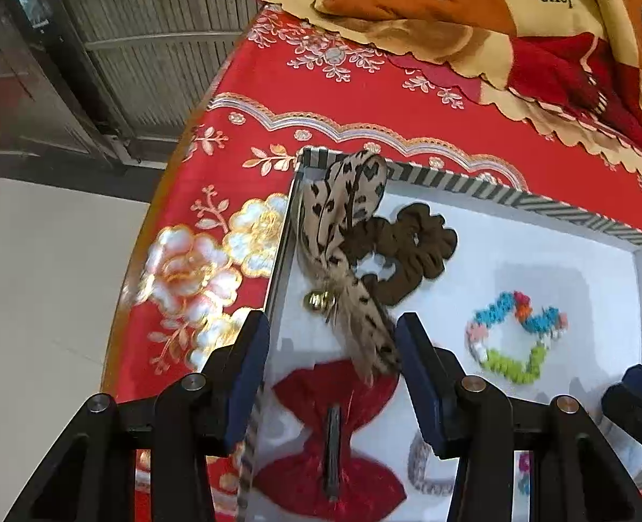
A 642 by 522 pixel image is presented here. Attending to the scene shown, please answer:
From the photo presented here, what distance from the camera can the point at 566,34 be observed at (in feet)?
0.793

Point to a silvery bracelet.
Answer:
[429, 472]

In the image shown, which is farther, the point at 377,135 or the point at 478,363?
the point at 377,135

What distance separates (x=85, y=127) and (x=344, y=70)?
3.286 ft

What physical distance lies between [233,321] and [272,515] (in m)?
0.121

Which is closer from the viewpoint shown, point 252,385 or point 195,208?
point 252,385

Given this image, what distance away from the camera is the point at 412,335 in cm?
10.4

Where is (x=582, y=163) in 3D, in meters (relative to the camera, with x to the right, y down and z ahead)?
(0.263, -0.095, 0.246)

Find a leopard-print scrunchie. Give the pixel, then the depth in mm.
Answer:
[335, 235], 168 mm

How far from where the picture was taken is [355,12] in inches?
10.34

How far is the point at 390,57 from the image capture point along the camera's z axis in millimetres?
262

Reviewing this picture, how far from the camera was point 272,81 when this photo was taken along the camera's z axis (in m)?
0.243

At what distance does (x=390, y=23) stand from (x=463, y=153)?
16.2cm

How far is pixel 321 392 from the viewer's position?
162mm

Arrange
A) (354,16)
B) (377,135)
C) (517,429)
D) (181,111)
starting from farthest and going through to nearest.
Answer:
(181,111) > (354,16) > (377,135) > (517,429)

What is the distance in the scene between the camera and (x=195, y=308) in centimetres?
18.6

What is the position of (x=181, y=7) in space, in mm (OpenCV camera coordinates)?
(-301, -524, 499)

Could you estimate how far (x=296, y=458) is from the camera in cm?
15.5

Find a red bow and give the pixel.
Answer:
(330, 445)

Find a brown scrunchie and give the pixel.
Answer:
(416, 251)
